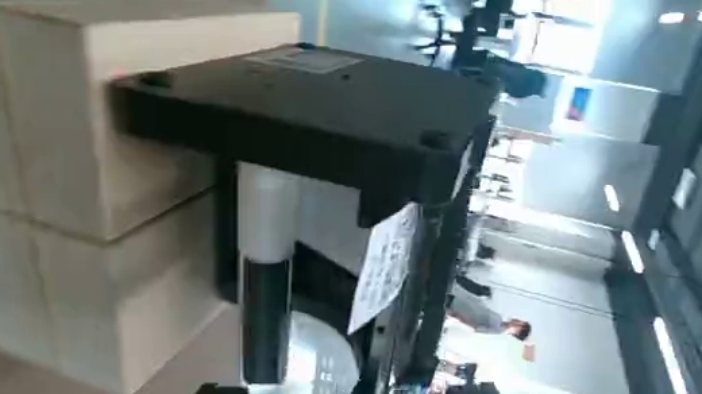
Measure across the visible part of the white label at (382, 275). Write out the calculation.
Real span ~ 4.9 cm
Endpoints: (371, 319), (400, 209)
Span in pixels = sqrt((400 - 371)**2 + (319 - 209)**2) = 114 px
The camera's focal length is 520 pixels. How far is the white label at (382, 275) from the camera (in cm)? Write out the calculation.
Depth = focal length * real span / span in pixels = 520 * 4.9 / 114 = 22.4 cm
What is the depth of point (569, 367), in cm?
580.8
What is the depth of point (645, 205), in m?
6.707
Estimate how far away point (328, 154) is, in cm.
20.3
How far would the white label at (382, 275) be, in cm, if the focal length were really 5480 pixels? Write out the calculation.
Depth = focal length * real span / span in pixels = 5480 * 4.9 / 114 = 235.5 cm
